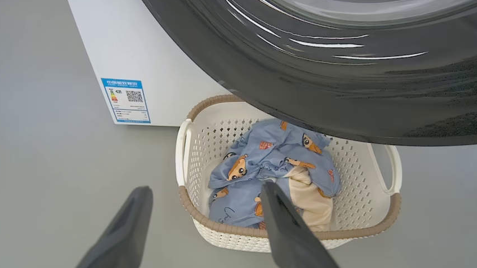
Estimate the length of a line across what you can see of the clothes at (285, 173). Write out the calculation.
Physical size ~ 19.4 cm
Opposite edges: (213, 169), (340, 177)
Size in pixels = sqrt((340 - 213)**2 + (177 - 169)**2) = 127 px
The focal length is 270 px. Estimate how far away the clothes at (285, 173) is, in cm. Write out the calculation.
Distance from the camera = focal length * physical size / size in pixels = 270 * 19.4 / 127 = 41.2 cm
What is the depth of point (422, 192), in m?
0.48
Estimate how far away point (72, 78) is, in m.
0.60
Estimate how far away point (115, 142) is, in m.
0.51
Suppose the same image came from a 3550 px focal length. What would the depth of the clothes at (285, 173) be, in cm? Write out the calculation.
Distance from the camera = focal length * physical size / size in pixels = 3550 * 19.4 / 127 = 542.3 cm
